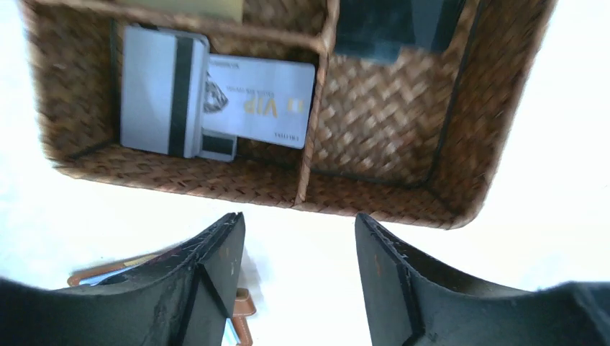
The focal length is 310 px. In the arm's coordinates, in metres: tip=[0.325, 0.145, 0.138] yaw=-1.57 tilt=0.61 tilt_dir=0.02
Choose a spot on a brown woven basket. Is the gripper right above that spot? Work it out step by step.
Brown woven basket: at (411, 118)
Spot straight below the gripper: (299, 190)
Error right in the picture ~ 0.089 m
Error up in the picture ~ 0.039 m
Picture right, in the arm's axes = (cos(yaw), sin(yaw)) = (cos(-1.57), sin(-1.57)) = (0.001, -1.000)
Picture up, in the arm's axes = (-sin(yaw), cos(yaw)) = (1.000, 0.001)
Move = error right * picture right + error up * picture up = 0.089 * (0.001, -1.000) + 0.039 * (1.000, 0.001) = (0.039, -0.089) m
New position = tip + move = (0.325, 0.145) + (0.039, -0.089) = (0.364, 0.056) m
Distance to move = sqrt(0.039**2 + (-0.089)**2) = 0.097 m
Lined up (within 0.02 m)? 0.097 >= 0.02, so no
